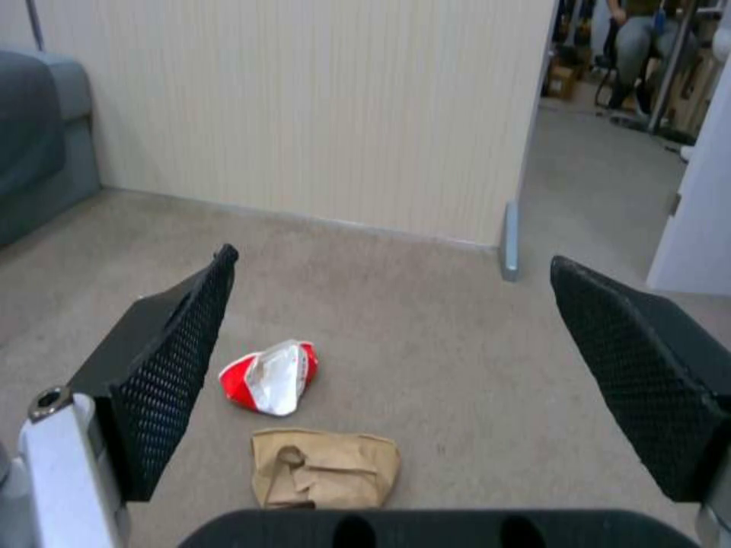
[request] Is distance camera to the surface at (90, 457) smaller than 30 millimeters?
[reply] No
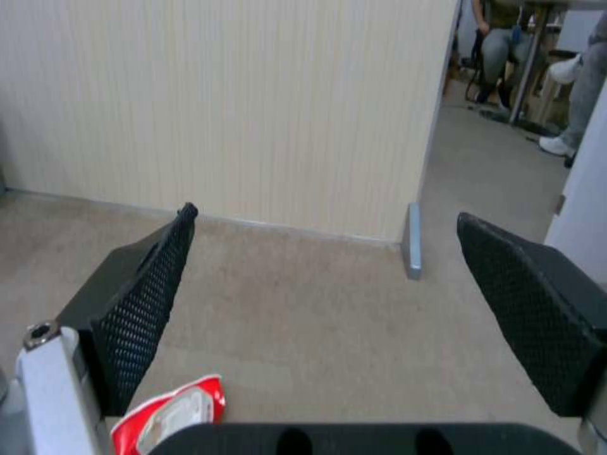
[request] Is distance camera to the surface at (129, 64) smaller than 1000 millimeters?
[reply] Yes
